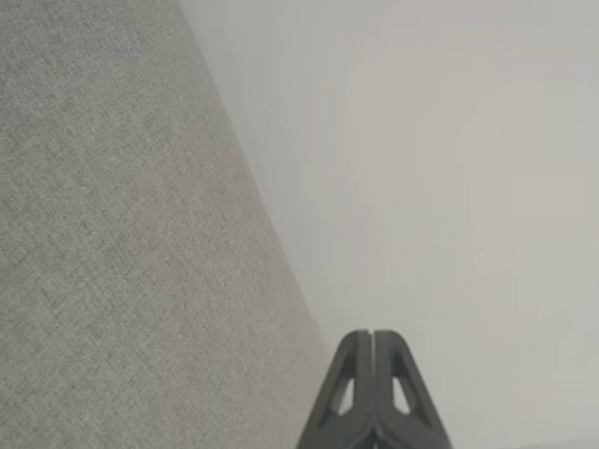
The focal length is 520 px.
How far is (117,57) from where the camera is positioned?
0.800ft

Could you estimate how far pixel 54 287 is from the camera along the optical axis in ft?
0.59

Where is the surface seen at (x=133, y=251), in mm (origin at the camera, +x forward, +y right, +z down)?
(218, -65, 11)

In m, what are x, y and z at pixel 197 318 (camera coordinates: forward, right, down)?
(0.244, -0.046, 0.043)

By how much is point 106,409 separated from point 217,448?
0.07m

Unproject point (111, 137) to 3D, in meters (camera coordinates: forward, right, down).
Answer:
(0.225, -0.075, -0.035)

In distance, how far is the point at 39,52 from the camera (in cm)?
20.3

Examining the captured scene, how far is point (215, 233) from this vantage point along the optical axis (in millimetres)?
278

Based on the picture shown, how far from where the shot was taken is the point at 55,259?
185 mm

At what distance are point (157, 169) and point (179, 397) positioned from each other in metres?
0.10

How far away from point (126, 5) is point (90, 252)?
0.13 m

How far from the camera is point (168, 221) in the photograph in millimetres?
243

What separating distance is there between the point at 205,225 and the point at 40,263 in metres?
0.10

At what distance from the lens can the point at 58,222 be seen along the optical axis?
7.45 inches

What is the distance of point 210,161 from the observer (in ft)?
0.96

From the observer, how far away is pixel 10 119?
18.4cm

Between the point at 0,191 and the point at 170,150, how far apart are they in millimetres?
95

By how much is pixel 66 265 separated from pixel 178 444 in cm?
8.3
